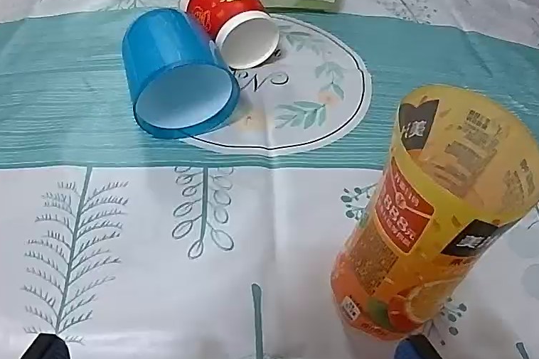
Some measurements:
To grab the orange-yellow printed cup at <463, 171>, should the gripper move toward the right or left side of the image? Right.
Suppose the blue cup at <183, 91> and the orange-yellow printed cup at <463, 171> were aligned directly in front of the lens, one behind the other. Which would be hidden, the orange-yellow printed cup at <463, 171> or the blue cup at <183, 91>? The blue cup.
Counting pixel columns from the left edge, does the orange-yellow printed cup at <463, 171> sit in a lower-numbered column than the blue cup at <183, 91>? No.
